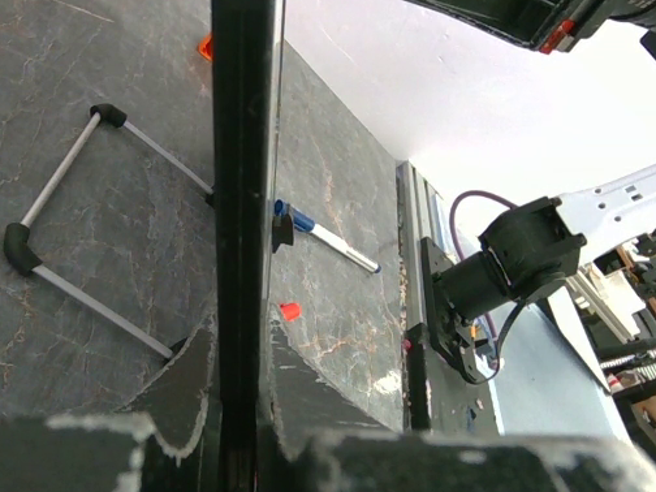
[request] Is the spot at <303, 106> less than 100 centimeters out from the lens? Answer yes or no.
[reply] Yes.
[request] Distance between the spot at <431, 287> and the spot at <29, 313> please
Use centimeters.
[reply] roughly 44.4 centimeters
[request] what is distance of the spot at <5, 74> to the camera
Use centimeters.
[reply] The spot at <5, 74> sits about 30.2 centimeters away.
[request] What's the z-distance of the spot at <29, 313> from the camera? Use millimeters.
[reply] 236 millimeters, roughly.
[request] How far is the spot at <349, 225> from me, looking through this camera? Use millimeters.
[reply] Approximately 580 millimeters.
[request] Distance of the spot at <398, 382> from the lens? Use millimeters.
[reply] Estimated at 484 millimeters.
